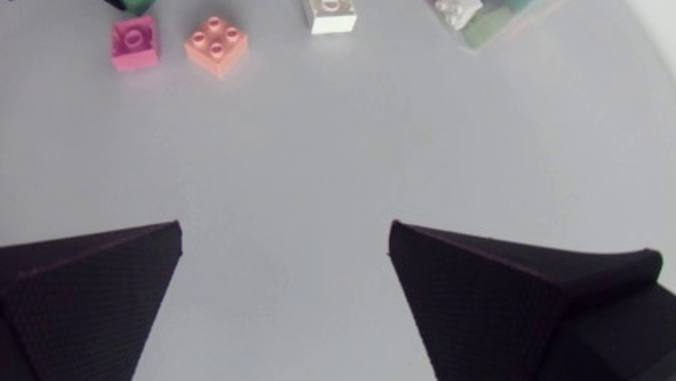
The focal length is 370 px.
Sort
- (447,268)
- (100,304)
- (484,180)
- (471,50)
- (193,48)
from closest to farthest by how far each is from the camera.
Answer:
(100,304) < (447,268) < (193,48) < (484,180) < (471,50)

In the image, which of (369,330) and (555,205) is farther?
(555,205)

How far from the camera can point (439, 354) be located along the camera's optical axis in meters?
0.090

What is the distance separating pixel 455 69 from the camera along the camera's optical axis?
275mm

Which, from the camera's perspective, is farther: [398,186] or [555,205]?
[555,205]

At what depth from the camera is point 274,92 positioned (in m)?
0.238

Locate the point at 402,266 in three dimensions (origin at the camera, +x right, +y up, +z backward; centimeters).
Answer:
(2.1, -2.4, -11.3)

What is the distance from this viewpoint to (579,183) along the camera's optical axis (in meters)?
0.283

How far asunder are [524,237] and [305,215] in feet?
0.562

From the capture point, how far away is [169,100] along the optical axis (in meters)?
0.220

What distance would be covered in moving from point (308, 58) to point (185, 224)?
5.64 inches

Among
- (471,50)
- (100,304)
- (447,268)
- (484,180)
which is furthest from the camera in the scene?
(471,50)

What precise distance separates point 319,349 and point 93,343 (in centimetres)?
16.8

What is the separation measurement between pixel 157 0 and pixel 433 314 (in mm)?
283

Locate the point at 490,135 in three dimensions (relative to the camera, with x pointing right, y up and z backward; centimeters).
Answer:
(12.2, 4.0, -26.9)

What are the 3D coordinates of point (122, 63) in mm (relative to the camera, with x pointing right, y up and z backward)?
(-143, 82, -202)

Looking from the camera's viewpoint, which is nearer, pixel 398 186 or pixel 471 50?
pixel 398 186

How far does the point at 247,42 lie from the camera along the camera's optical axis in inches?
9.09

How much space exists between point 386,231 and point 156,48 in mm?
195

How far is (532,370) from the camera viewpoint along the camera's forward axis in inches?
2.19

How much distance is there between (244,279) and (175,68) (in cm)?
15.1

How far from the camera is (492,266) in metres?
0.071

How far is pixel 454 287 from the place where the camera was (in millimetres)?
85
